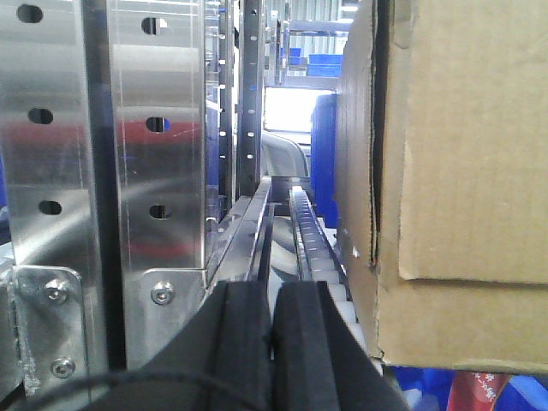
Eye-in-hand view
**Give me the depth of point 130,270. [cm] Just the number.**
24.4

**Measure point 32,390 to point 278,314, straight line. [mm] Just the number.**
236

